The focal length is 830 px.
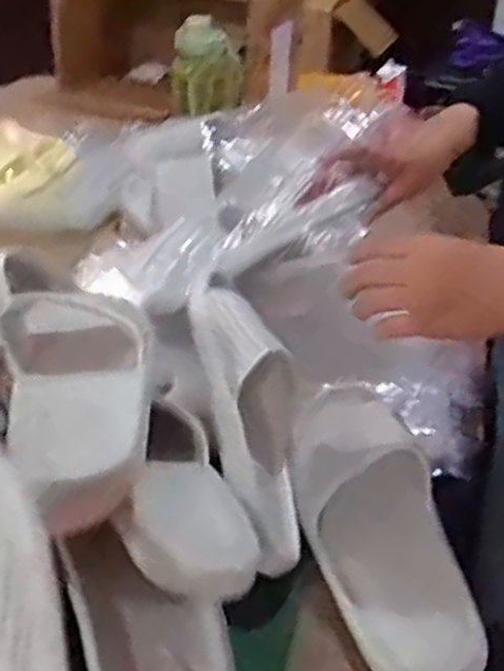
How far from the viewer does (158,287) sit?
879mm

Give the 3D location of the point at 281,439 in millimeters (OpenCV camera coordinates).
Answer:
(23, 84, 679)

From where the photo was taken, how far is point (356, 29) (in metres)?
2.642

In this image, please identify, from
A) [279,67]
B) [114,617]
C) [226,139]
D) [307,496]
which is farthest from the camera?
[279,67]

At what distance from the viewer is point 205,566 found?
51.2 cm

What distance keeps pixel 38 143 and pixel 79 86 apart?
360mm

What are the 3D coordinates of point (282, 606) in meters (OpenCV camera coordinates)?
(0.021, 0.191, 0.598)

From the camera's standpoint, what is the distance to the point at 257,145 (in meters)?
1.062

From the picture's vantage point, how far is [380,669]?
1.845 ft

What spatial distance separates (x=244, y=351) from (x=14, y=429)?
0.199 metres

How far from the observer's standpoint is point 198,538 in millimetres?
522

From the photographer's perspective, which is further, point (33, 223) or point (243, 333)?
point (33, 223)

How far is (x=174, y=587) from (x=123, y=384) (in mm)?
146

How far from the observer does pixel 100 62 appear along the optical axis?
1506mm

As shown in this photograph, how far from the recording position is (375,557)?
2.010 ft

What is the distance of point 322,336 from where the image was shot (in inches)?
33.83

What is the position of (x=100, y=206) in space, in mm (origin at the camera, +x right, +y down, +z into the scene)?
(-207, -175, 1110)

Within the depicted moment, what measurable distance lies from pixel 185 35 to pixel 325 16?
1.448m

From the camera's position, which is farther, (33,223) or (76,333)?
(33,223)

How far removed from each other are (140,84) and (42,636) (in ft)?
5.189

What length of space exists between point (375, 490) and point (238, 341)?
6.21 inches

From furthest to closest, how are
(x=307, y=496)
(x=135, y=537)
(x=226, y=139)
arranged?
(x=226, y=139) > (x=307, y=496) > (x=135, y=537)
